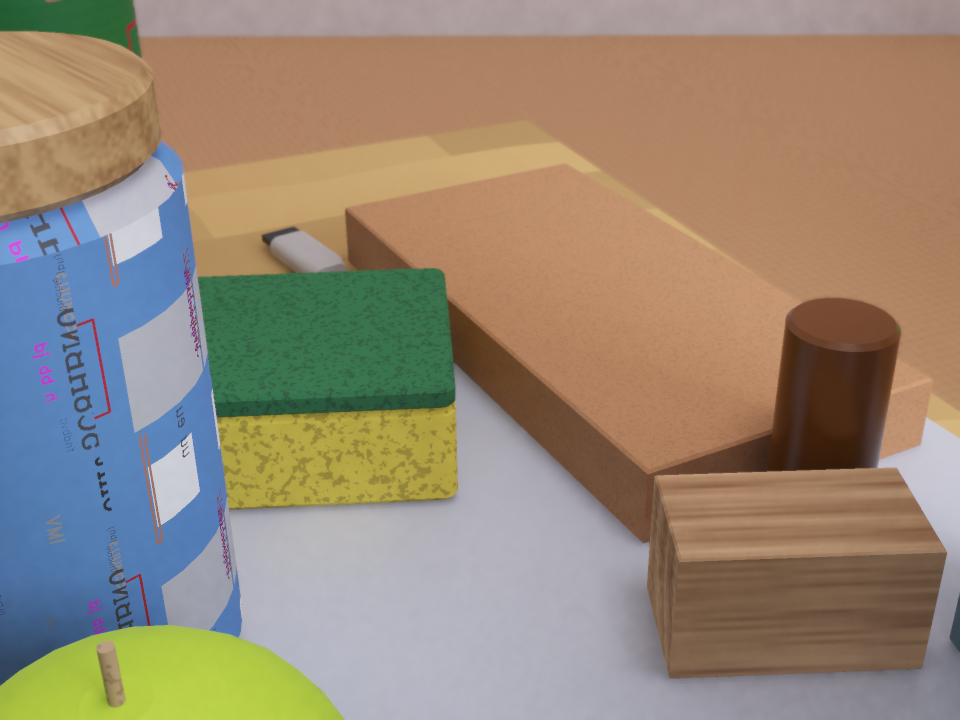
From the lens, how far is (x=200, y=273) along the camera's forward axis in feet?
1.525

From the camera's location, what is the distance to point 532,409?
353mm

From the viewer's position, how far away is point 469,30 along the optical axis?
11.011 ft

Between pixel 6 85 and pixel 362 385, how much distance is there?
126mm

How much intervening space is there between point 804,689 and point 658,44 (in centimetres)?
315.0

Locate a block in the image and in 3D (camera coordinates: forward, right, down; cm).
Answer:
(791, 572), at (25.9, 6.5, 4.4)

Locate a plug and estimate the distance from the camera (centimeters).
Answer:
(302, 251), 46.1 centimeters

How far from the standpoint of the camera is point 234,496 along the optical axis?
1.067 ft

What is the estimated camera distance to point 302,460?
0.321 meters

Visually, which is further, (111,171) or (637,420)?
(637,420)

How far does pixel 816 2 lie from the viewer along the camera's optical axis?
3289 millimetres

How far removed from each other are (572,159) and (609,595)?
307 mm

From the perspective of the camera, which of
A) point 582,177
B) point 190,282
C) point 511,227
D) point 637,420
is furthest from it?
point 582,177

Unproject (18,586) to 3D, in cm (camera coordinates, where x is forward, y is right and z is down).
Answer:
(22.5, -8.4, 4.1)

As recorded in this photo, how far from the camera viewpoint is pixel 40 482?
0.217 meters

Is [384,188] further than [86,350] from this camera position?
Yes

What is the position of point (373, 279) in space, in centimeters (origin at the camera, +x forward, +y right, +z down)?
(37.0, -3.2, -2.4)

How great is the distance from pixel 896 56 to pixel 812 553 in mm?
3149

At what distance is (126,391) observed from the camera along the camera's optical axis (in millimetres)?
221
